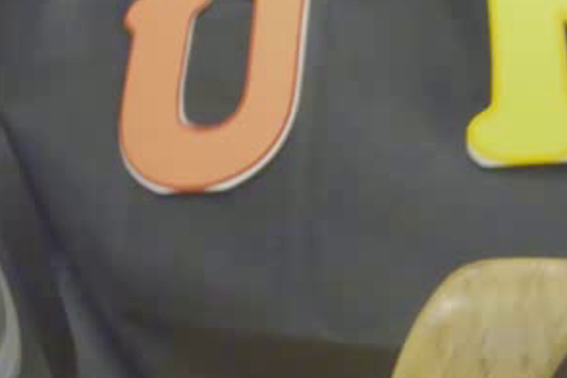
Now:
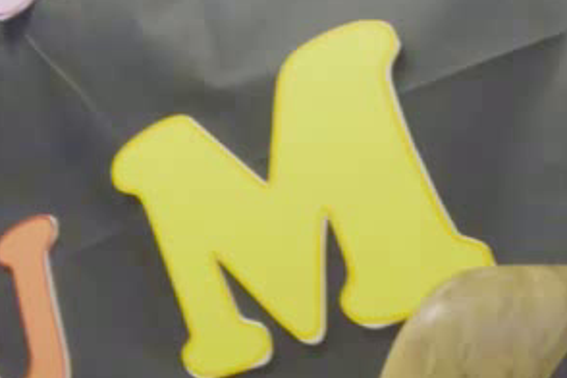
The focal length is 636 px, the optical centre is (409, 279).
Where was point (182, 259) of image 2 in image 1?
[515, 12]
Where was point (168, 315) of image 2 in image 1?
[469, 74]
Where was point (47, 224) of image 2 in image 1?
out of view
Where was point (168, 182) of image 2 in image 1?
out of view
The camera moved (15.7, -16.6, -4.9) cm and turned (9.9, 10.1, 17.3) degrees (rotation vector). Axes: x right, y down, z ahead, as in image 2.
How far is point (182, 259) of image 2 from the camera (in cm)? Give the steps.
Same point in image 1: (515, 12)
Lens distortion: too large to triangulate
Depth: about 62.9 cm
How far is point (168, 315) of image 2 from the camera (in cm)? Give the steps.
Same point in image 1: (469, 74)
Lens distortion: too large to triangulate
Depth: about 64.2 cm
